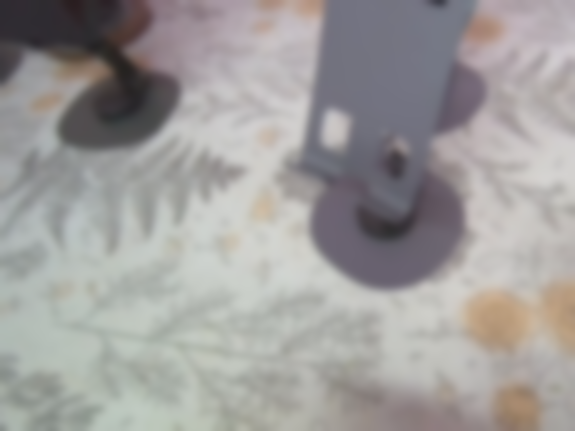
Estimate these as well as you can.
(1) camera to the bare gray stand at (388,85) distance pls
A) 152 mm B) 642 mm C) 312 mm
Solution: A
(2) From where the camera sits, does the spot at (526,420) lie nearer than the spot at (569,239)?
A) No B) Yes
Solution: B
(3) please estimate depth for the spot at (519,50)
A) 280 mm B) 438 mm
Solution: A
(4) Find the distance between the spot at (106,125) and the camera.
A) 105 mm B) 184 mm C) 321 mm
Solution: C
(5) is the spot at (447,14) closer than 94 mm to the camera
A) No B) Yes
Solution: A
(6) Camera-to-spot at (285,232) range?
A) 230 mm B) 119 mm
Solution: A
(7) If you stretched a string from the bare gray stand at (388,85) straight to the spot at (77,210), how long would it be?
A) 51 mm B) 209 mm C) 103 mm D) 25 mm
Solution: B
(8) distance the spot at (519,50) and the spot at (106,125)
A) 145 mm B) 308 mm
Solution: B
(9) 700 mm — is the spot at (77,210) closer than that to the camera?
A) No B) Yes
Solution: B
